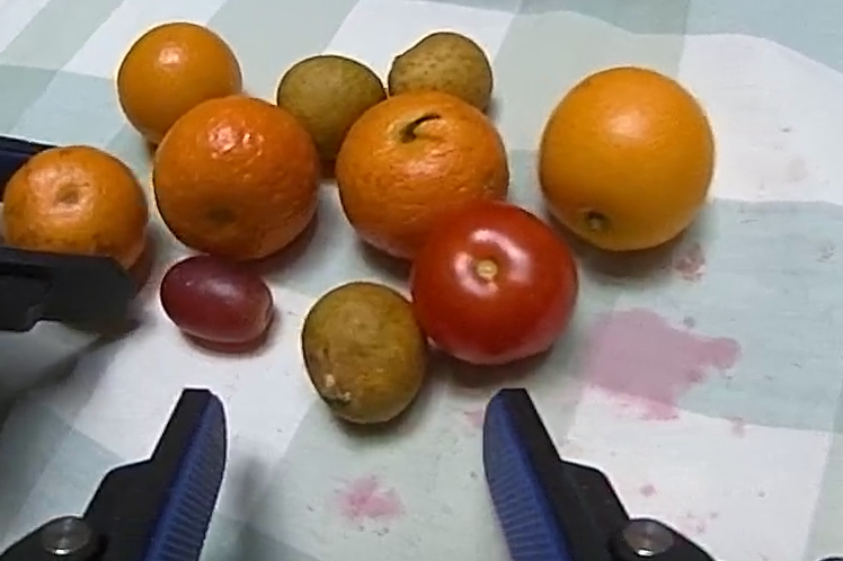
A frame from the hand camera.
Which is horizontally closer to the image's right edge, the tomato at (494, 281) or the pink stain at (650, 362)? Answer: the pink stain
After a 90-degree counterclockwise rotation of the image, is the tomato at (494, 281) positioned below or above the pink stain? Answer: below
